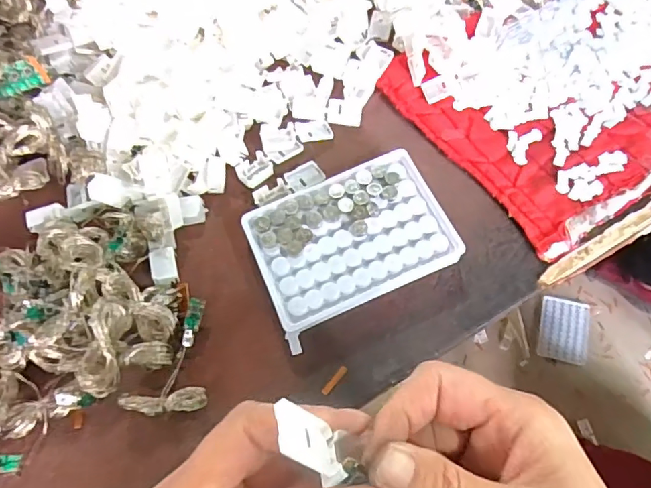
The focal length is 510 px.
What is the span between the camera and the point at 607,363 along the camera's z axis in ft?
3.245

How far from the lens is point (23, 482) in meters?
0.335

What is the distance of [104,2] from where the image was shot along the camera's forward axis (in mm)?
420

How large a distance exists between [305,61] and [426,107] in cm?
11.0

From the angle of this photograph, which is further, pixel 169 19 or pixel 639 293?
pixel 639 293

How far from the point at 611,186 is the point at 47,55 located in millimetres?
463

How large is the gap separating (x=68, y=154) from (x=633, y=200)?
0.421 metres

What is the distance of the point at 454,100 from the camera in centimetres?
40.7

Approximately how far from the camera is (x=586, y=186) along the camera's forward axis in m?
0.363

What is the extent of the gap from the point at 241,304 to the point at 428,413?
19.7 centimetres

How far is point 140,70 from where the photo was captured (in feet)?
1.363

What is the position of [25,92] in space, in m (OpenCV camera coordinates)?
(-0.231, -0.116, 0.404)

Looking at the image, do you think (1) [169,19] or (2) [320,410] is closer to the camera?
(2) [320,410]

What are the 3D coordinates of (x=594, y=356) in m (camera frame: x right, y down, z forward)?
(0.538, 0.225, 0.998)

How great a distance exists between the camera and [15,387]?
349mm

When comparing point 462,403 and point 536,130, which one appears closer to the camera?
point 462,403

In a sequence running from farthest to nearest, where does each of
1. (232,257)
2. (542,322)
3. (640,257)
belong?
(542,322) → (640,257) → (232,257)

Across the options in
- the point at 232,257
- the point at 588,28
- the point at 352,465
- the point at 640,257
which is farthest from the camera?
the point at 640,257

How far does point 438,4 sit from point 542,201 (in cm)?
19.7

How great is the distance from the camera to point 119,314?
341 millimetres

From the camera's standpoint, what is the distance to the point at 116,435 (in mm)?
337

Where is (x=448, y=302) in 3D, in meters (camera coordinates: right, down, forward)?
(0.084, 0.040, 0.346)

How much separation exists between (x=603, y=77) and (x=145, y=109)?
14.31 inches
